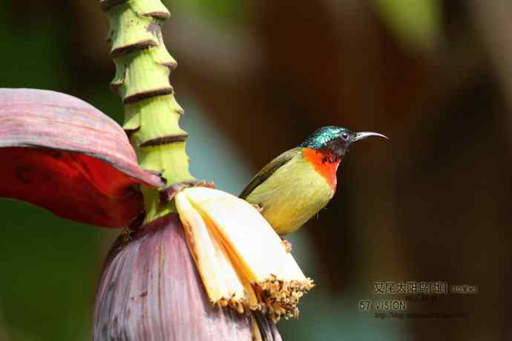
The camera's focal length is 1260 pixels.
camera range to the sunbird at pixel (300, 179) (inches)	18
